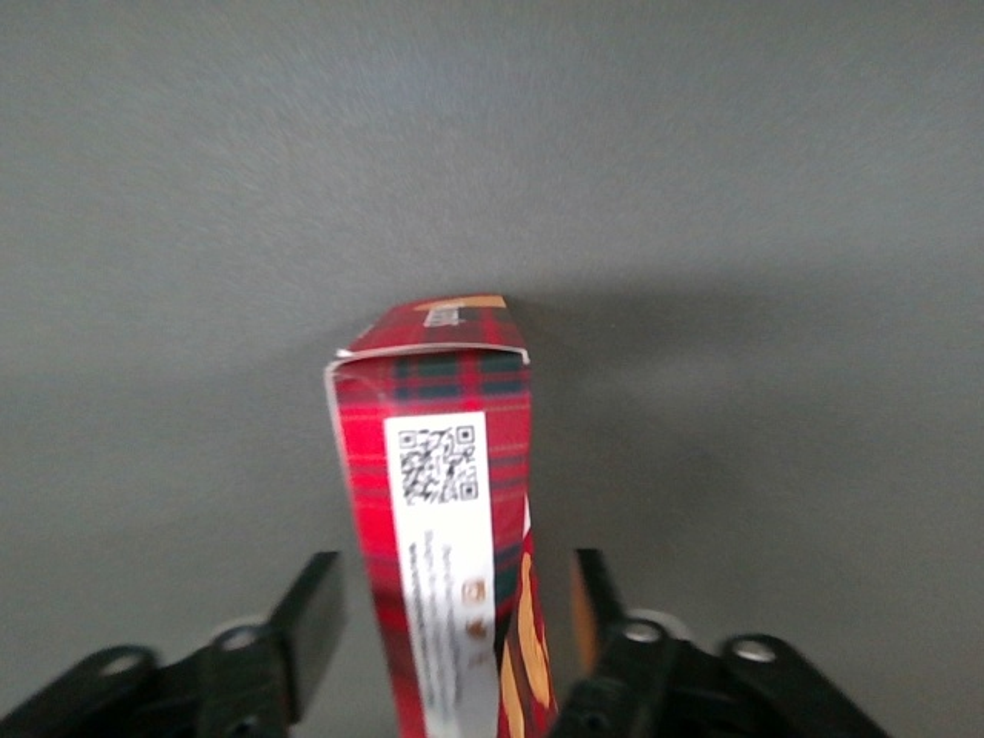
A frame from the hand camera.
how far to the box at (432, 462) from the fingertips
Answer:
60 mm
